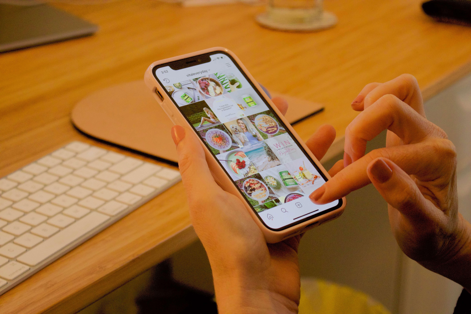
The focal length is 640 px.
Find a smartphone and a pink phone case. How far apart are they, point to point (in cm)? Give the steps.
Smartphone: at (244, 140), depth ~ 43.2 cm
Pink phone case: at (216, 165), depth ~ 41.0 cm
Gap in the image plane ~ 2.5 cm
Depth gap = 43.2 - 41.0 = 2.2 cm
Distance = sqrt(gap in the image plane**2 + depth gap**2) = sqrt(2.5**2 + 2.2**2) = 3.3 cm
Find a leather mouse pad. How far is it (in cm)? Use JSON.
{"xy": [145, 117], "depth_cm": 52.7}
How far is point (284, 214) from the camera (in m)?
0.407
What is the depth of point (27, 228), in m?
0.402
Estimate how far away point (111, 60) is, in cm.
67.0
